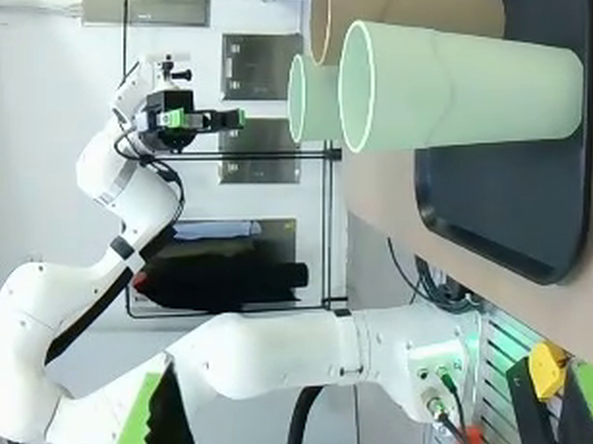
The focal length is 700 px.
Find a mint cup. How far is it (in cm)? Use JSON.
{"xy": [418, 87], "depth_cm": 42.4}
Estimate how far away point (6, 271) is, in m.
3.995
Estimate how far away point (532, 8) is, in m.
0.534
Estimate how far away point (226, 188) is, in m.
4.205
